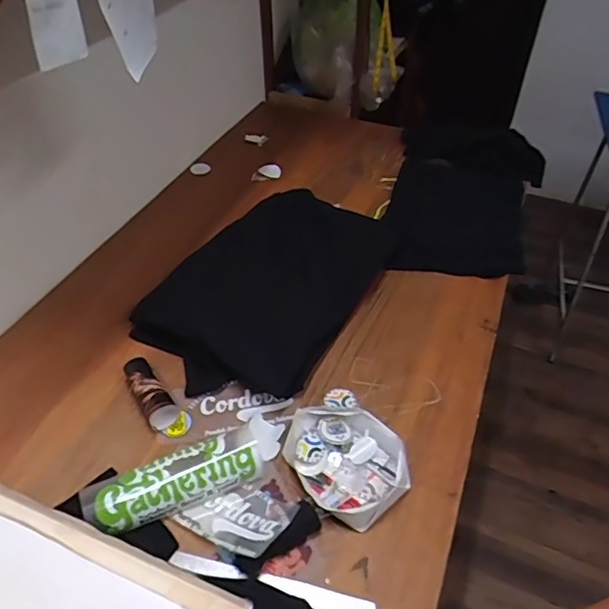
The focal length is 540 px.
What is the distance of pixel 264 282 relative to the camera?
1563mm

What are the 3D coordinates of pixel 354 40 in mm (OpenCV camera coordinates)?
(152, -794, 1627)

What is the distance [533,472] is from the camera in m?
1.755

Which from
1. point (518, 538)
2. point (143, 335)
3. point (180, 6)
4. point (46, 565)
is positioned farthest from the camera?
point (518, 538)

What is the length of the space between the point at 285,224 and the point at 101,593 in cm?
103.2

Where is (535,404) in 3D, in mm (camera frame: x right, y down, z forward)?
(833, 360, 1952)

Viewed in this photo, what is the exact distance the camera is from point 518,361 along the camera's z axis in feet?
6.874

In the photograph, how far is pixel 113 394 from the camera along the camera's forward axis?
36.89 inches

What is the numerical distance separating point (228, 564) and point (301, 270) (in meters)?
0.922

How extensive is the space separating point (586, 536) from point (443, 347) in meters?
0.972

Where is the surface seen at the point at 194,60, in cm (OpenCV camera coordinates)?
(-31.7, -70.5, 156.6)

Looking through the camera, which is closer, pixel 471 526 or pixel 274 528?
pixel 274 528

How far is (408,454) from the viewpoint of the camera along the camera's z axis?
878 millimetres

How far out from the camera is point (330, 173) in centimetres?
156.8

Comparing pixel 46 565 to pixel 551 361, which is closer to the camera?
pixel 46 565

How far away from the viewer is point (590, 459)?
1.807 m

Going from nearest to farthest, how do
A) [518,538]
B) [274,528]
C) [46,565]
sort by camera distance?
[46,565] → [274,528] → [518,538]

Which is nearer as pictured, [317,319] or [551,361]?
[317,319]

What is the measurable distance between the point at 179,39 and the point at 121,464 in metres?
1.169

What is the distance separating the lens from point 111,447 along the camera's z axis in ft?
2.965

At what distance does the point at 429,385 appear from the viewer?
3.327 feet

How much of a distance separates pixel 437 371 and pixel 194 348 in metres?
0.464

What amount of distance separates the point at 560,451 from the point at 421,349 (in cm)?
106.5
